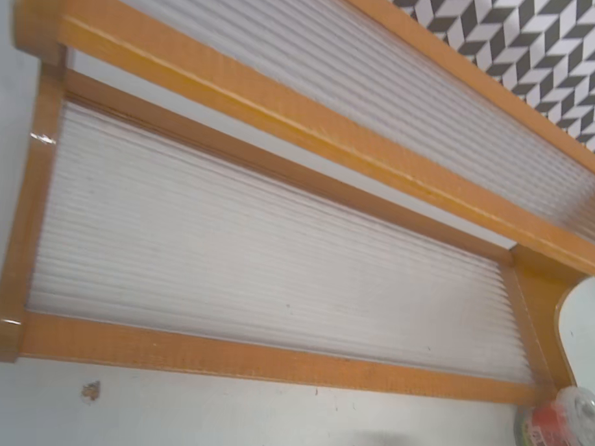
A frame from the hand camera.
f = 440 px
The range from the camera to pixel [375, 401] is 0.333 m.
The z-distance from the camera to pixel [594, 61] is 0.572 m.
The z-distance from the camera to pixel [422, 358] is 0.377 m.
Of pixel [91, 178] and pixel [311, 200], the camera is farther from pixel [311, 200].
